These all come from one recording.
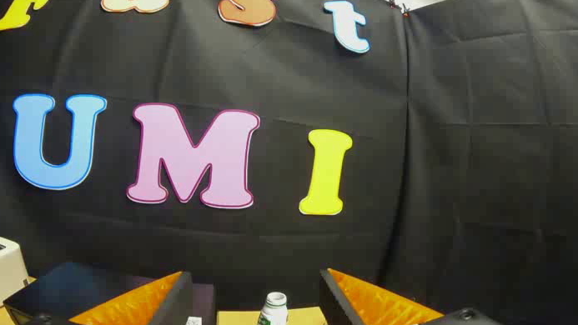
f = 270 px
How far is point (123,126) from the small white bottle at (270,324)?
That's roughly 67.6 cm.
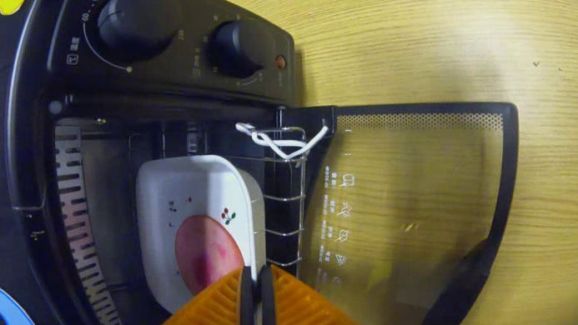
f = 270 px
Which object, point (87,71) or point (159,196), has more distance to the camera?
The more distant is point (159,196).
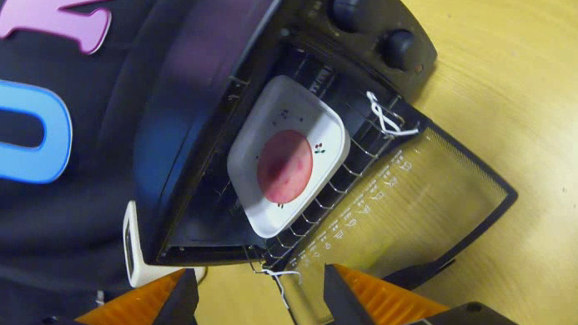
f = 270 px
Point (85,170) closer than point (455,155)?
No
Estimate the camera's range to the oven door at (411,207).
Around 24.7 cm.
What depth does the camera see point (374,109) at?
I'd estimate 21.9 cm.
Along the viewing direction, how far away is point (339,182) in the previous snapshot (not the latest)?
Its depth is about 20.4 cm.
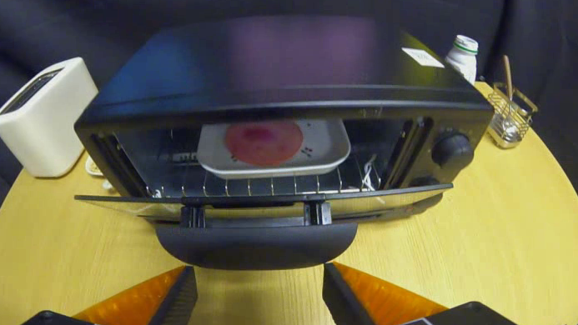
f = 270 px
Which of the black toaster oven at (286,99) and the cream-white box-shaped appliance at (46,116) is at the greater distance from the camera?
My answer is the cream-white box-shaped appliance.
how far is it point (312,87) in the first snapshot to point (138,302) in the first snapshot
Around 87.7 cm.
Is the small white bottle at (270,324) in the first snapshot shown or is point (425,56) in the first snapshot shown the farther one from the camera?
Point (425,56) in the first snapshot shown is deeper.
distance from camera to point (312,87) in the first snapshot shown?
The depth is 88.2 cm.
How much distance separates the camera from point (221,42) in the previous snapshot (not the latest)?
Depth: 17.3 cm.
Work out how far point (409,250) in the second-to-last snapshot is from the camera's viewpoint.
Around 23.9 cm.
